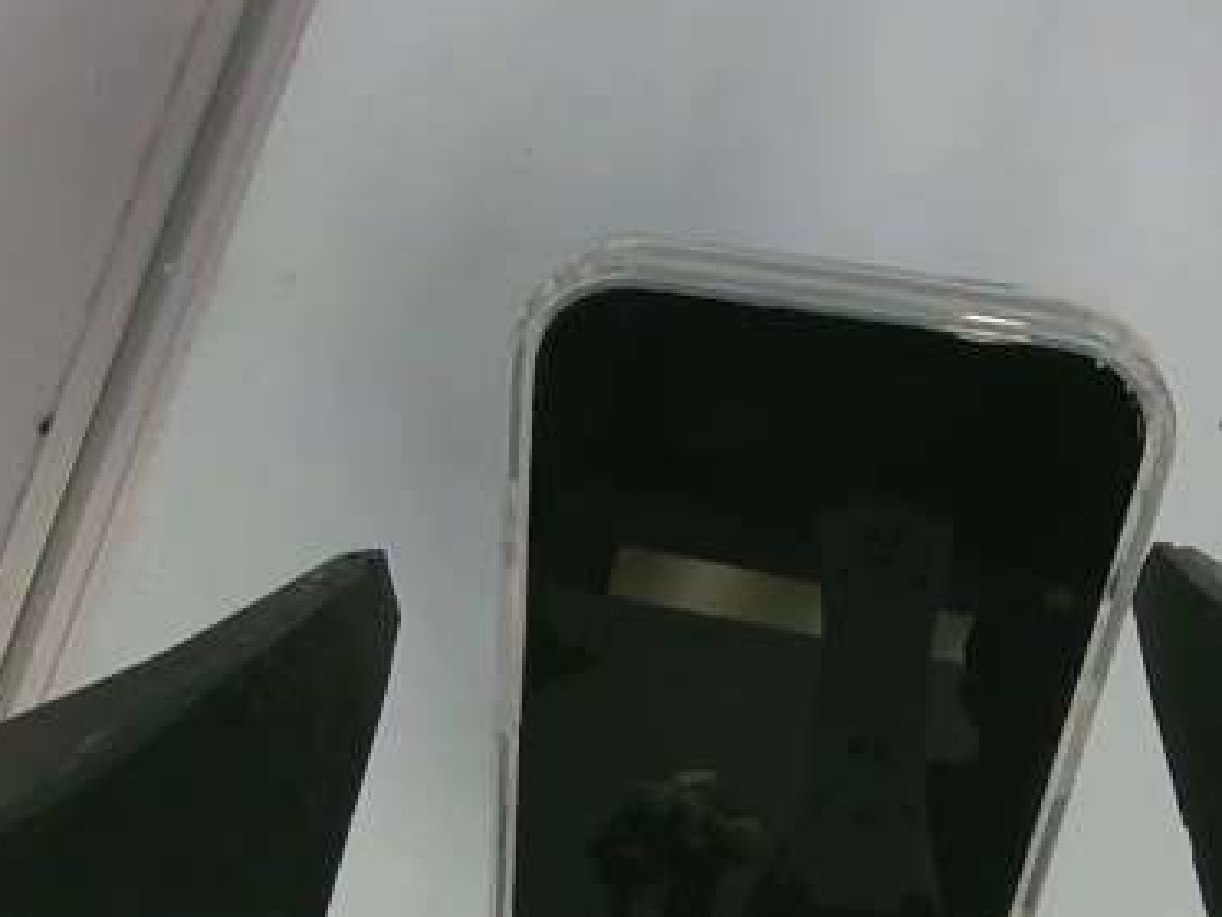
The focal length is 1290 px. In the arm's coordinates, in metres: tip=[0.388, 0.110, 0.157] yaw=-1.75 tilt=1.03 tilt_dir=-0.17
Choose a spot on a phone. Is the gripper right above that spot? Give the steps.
Phone: pixel (829, 714)
Spot straight below the gripper: (765, 549)
Offset right in the picture ~ 0.008 m
Offset up in the picture ~ -0.021 m
Picture right, in the arm's axes = (cos(yaw), sin(yaw)) = (cos(-1.75), sin(-1.75)) = (-0.178, -0.984)
Picture up, in the arm's axes = (-sin(yaw), cos(yaw)) = (0.984, -0.178)
Move = offset right * picture right + offset up * picture up = 0.008 * (-0.178, -0.984) + (-0.021) * (0.984, -0.178) = (-0.022, -0.004) m
New position = tip + move = (0.388, 0.110) + (-0.022, -0.004) = (0.366, 0.106) m
Length of the move = sqrt((-0.022)**2 + (-0.004)**2) = 0.022 m
Lined up (within 0.02 m)? 0.022 >= 0.02, so no
